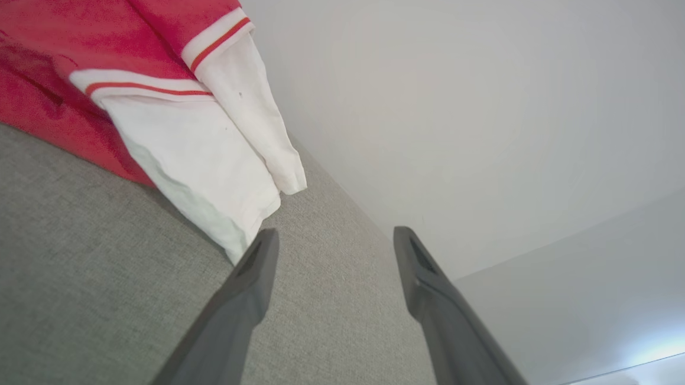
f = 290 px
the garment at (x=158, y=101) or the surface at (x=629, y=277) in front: the garment at (x=158, y=101)
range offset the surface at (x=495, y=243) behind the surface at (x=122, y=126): 23.5 inches
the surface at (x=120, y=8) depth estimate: 6.9 inches
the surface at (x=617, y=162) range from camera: 23.6 inches
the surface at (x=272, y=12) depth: 19.0 inches
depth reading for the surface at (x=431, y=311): 2.9 inches
